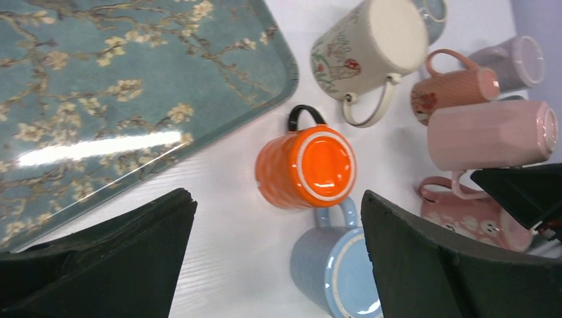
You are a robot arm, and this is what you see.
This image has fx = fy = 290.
Placing a thin print of this photo face up on a lightbox and looking down, which side would the pink mug at [474, 218] appear on: left or right?
A) left B) right
Answer: B
Seen from the camera, would moving leftward make the gripper's sideways miss of the blue mug at [331, 263] worse?
A) no B) yes
Answer: B
Is it accurate to tell a viewer of this photo that the cream mug at [369, 51] sits on the right side of the pink mug at [474, 218]?
A) no B) yes
Answer: A
To separate the cream mug at [369, 51] from the gripper, is it good advice to move the cream mug at [369, 51] toward the camera image's left?
A) yes B) no
Answer: B
